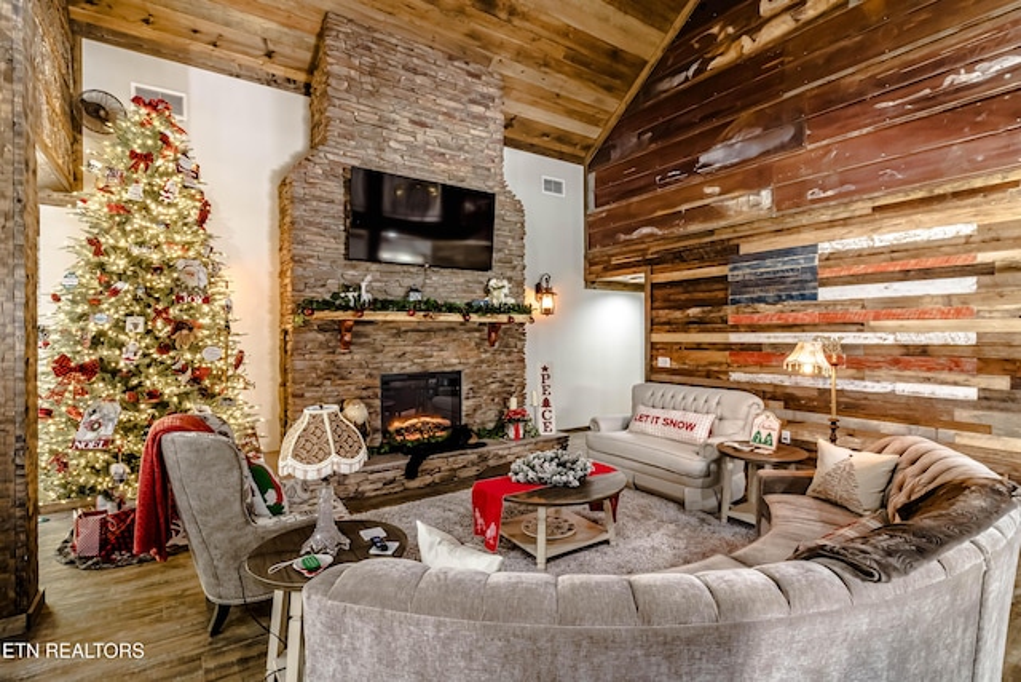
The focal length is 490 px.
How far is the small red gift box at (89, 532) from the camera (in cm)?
321.9
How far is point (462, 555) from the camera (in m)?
1.486
